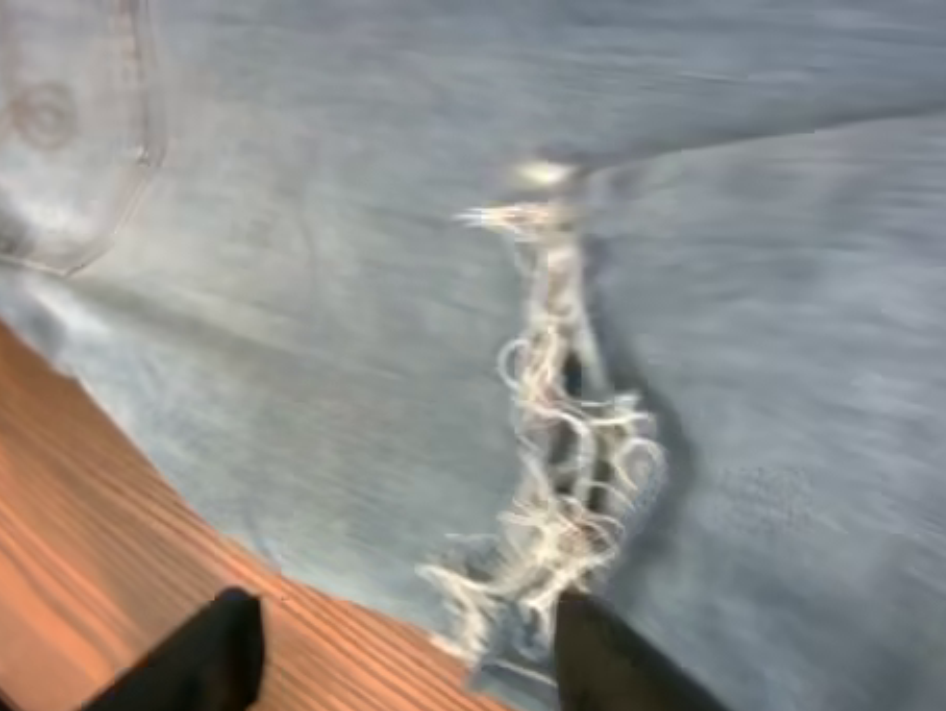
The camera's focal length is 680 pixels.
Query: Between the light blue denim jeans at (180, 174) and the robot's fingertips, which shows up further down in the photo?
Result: The robot's fingertips.
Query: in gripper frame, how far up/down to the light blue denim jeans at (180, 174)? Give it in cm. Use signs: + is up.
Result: 3.7
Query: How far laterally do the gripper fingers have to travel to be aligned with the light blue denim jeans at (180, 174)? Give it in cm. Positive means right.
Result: -7.9
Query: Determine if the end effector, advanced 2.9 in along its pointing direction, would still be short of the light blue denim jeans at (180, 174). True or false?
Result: True.
